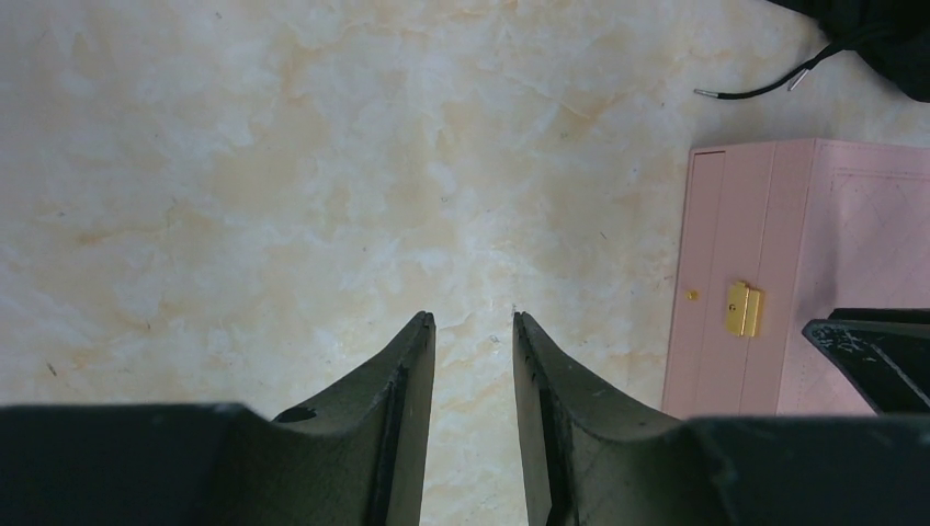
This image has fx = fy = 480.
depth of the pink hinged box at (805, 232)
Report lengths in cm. Roughly 28.7 centimetres.
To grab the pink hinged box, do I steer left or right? Right.
